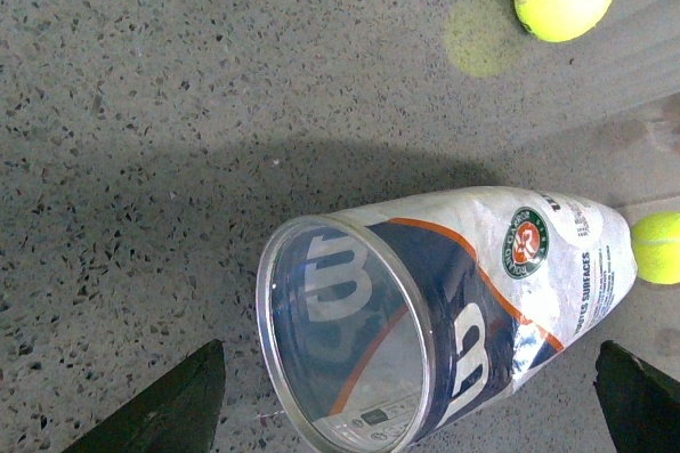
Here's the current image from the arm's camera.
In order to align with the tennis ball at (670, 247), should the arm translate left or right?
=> right
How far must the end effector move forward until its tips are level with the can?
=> 1.9 cm
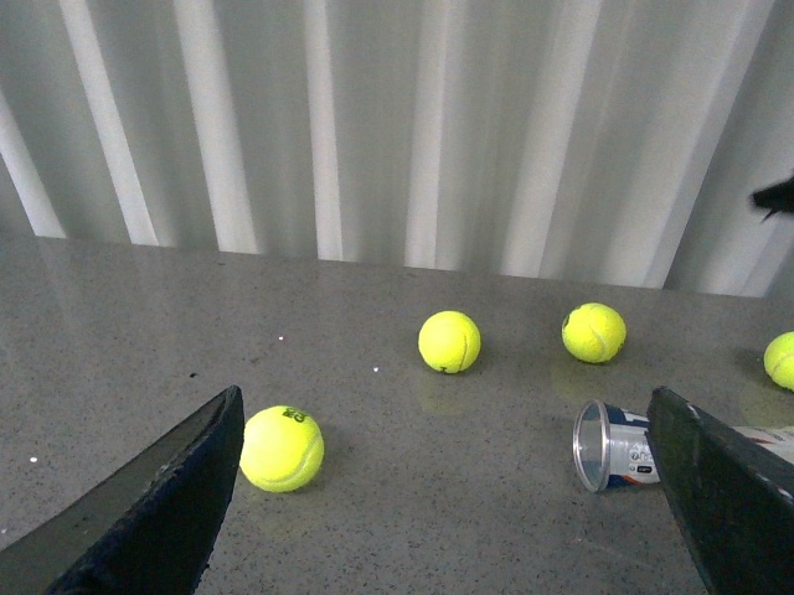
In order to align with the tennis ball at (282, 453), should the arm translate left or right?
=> left
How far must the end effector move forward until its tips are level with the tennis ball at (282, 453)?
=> 19.3 cm
